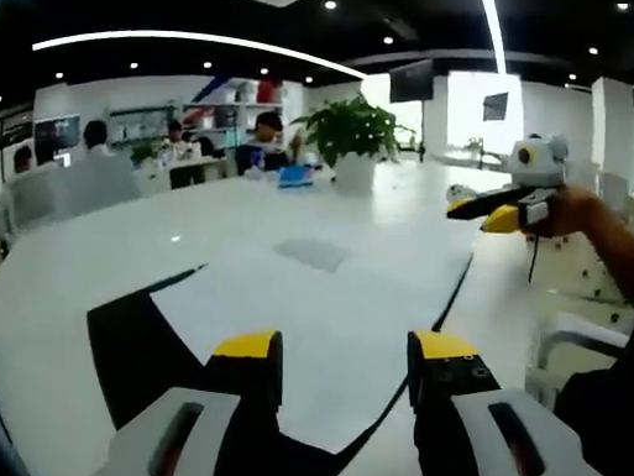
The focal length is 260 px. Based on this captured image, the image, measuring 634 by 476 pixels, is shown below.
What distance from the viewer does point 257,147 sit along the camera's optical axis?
1.755 metres

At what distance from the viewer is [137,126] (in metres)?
3.642

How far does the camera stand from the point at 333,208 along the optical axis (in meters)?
0.650

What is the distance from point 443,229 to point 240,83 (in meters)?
6.057

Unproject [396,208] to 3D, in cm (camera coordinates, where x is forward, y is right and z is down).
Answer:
(64.1, 20.0, -7.5)

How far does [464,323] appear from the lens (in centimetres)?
23.1

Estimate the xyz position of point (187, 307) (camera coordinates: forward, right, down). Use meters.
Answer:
(0.270, -0.151, 0.081)

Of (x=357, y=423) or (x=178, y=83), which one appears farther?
(x=178, y=83)

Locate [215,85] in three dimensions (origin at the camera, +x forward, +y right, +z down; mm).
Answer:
(4649, -2265, -3210)

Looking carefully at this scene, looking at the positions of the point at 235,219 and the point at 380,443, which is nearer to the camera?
the point at 380,443

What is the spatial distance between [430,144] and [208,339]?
5.551 metres

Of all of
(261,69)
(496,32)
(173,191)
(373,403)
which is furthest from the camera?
(261,69)

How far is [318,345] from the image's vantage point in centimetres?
22.1

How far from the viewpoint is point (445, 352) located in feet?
0.258

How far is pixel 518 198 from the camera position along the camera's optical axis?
275 millimetres

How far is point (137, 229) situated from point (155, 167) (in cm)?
243.3

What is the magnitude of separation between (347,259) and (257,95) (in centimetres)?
614.2

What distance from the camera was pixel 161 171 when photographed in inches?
92.49

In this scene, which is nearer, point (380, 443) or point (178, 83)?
point (380, 443)

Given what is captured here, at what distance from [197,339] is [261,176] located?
982 mm

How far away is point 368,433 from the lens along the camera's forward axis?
13.7cm

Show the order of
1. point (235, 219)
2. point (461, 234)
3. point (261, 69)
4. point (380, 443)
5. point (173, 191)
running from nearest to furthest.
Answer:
1. point (380, 443)
2. point (461, 234)
3. point (235, 219)
4. point (173, 191)
5. point (261, 69)

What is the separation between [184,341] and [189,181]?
355.9cm
